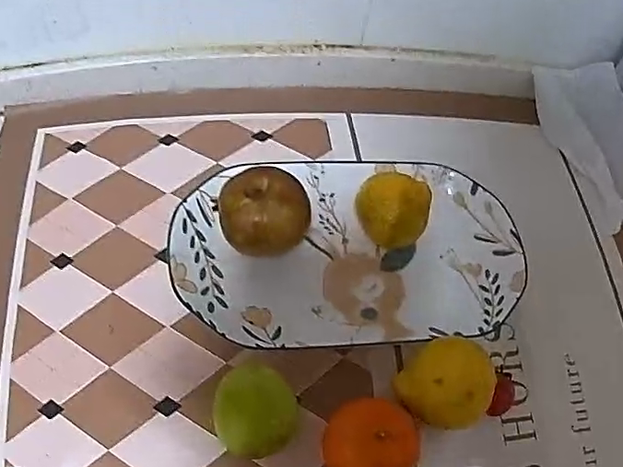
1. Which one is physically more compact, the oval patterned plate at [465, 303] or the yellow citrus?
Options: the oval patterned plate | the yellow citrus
the yellow citrus
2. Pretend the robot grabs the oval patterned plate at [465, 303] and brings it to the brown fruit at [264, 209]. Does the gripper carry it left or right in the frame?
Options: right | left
left
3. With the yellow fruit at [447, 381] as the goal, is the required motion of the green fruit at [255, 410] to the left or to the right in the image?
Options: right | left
right
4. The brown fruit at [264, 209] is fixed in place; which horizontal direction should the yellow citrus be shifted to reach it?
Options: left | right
left
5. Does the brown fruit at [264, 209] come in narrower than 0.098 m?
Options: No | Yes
Yes
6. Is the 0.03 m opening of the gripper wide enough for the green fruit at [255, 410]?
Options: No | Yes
No
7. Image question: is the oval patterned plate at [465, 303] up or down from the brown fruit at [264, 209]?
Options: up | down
down
